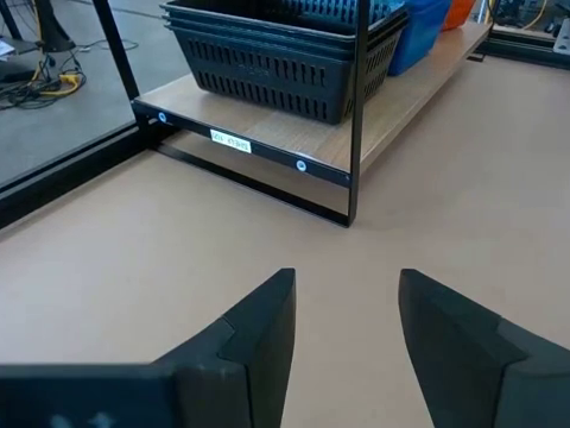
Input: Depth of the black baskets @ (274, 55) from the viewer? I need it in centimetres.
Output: 26.2
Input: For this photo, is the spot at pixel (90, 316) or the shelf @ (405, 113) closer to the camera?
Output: spot at pixel (90, 316)
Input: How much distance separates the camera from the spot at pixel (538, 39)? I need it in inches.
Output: 20.3
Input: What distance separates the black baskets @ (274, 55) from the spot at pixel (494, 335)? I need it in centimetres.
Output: 24.0
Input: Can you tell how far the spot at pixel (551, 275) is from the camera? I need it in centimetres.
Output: 22.5
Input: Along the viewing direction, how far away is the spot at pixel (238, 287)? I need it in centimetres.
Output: 22.9
